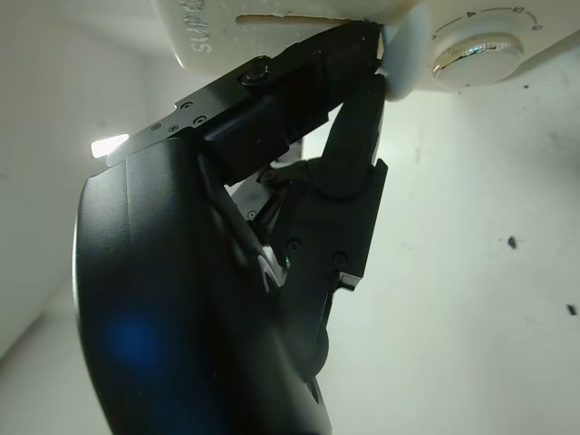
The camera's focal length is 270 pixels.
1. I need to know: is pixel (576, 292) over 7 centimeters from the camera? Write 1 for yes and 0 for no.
1
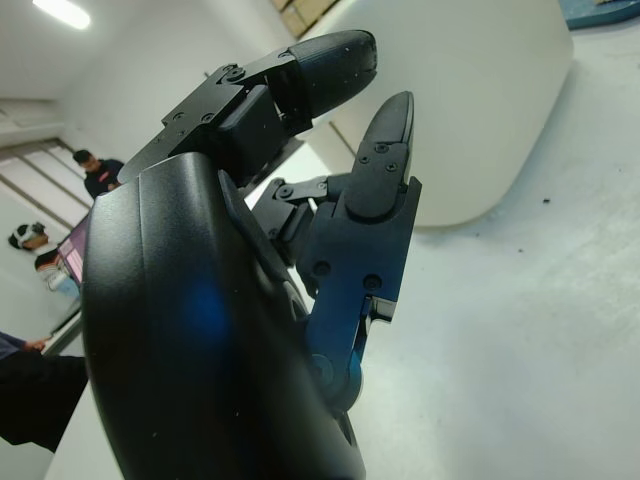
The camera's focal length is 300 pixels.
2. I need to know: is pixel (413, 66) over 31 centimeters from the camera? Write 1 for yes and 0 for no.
0
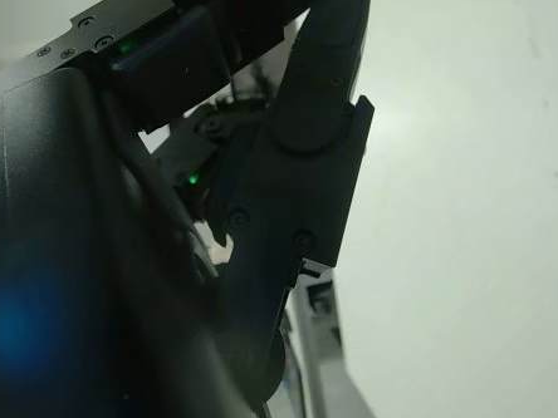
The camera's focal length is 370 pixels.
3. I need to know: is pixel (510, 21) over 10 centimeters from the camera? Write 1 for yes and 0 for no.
1
